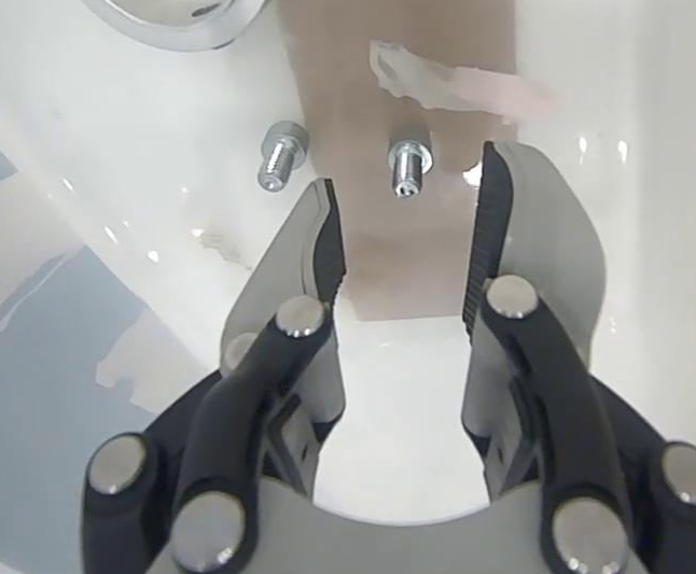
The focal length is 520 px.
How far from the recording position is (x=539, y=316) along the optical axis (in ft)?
0.283

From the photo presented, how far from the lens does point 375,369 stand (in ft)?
0.753

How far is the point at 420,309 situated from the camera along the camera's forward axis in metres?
0.197

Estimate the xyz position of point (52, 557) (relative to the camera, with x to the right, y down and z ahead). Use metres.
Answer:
(-0.080, 0.074, 0.158)

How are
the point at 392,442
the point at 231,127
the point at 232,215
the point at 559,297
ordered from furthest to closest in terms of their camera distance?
the point at 392,442 > the point at 232,215 > the point at 231,127 > the point at 559,297

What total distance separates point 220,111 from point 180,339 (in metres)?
0.114

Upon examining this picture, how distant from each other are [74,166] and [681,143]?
0.601 ft

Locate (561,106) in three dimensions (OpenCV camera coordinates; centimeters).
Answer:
(5.9, -4.8, 12.9)

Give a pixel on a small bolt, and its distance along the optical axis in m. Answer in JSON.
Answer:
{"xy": [406, 165], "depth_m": 0.139}

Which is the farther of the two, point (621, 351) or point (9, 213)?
point (621, 351)

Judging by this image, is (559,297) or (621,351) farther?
(621,351)

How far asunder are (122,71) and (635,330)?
0.200 m

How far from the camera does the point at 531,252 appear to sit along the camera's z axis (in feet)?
0.321

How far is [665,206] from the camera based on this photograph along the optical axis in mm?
153

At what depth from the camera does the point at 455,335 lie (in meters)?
0.208

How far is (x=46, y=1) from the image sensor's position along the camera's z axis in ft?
0.397

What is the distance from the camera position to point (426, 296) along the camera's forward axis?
0.628ft

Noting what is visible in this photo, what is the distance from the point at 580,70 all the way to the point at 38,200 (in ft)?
0.560
